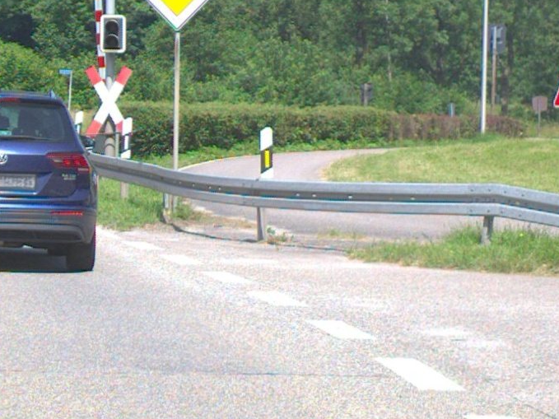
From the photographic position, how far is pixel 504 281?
25355 mm

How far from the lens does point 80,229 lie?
2419 cm

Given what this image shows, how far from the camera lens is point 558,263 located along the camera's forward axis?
2687 centimetres

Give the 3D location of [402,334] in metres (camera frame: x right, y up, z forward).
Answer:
(0.84, -0.85, 19.34)

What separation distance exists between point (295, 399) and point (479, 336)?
472 centimetres

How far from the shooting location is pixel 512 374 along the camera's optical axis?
16.9 metres

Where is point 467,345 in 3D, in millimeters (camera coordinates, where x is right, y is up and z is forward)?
(1227, -883, 18656)

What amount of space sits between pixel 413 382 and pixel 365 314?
471 centimetres

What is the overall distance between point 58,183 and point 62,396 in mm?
9307

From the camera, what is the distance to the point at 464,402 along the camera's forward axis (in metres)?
14.9

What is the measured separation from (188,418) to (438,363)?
11.3 ft

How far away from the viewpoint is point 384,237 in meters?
31.8

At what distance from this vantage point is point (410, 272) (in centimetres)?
2661

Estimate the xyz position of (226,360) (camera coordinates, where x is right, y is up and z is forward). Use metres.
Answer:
(-0.32, -0.90, 17.02)

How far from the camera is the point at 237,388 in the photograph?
15.3 m

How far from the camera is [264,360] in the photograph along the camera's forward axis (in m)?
16.9

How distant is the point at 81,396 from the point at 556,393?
2685 millimetres

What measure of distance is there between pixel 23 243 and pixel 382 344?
6517 mm
